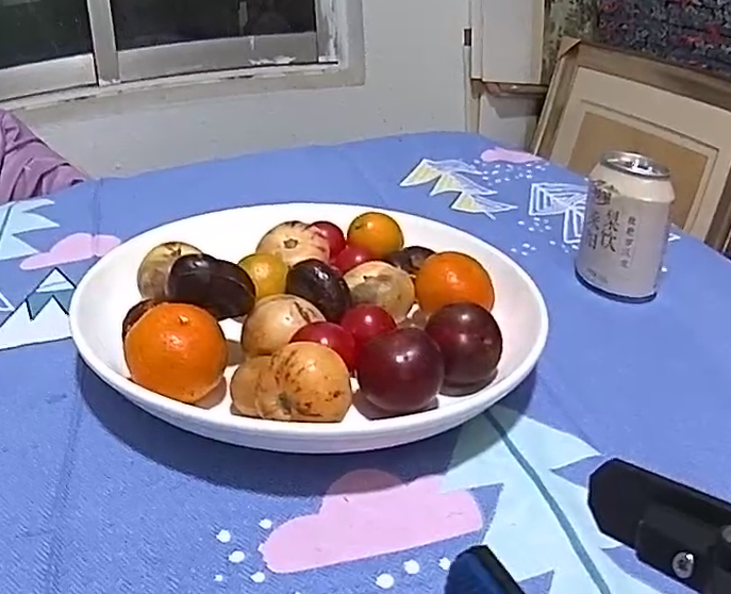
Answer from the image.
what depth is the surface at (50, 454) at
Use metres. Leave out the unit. 0.269
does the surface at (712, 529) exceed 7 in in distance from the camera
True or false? False
